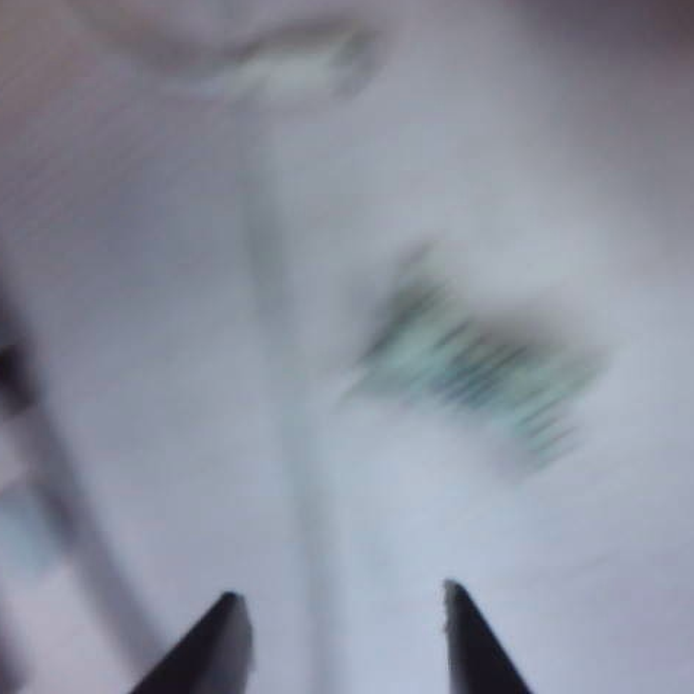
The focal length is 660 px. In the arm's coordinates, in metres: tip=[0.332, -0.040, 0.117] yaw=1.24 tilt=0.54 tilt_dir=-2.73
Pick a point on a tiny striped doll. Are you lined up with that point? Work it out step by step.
Tiny striped doll: pixel (475, 374)
Going straight down, the gripper lands at: (501, 456)
Offset right in the picture ≈ -0.008 m
Offset up in the picture ≈ 0.021 m
Picture right, in the arm's axes = (cos(yaw), sin(yaw)) = (cos(1.24), sin(1.24)) = (0.325, 0.946)
Picture up, in the arm's axes = (-sin(yaw), cos(yaw)) = (-0.946, 0.325)
Move = offset right × picture right + offset up × picture up = -0.008 × (0.325, 0.946) + 0.021 × (-0.946, 0.325) = (-0.022, -0.001) m
Target = tip + move = (0.332, -0.040) + (-0.022, -0.001) = (0.310, -0.041) m
Distance to move = √((-0.022)² + (-0.001)²) = 0.022 m
Lined up (within 0.02 m)? 0.022 ≥ 0.02, so no
